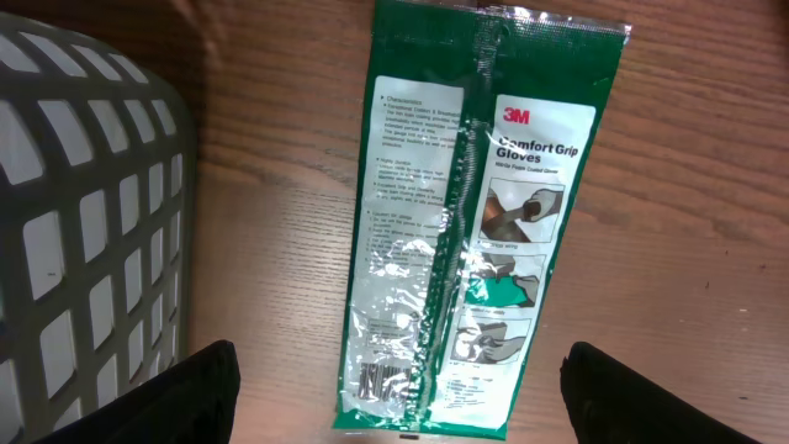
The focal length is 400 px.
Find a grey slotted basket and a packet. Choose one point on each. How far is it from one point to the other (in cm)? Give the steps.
Grey slotted basket: pixel (96, 128), depth ≈ 13.5 cm
Packet: pixel (491, 75), depth ≈ 22.5 cm
Difference across the image ≈ 16.4 cm
Depth difference = 22.5 - 13.5 = 9.0 cm
Straight-line distance = √(difference across the image² + depth difference²) = √(16.4² + 9.0²) = 18.7 cm
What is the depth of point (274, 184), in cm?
25.4
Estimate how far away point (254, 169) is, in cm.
25.0
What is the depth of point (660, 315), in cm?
29.1
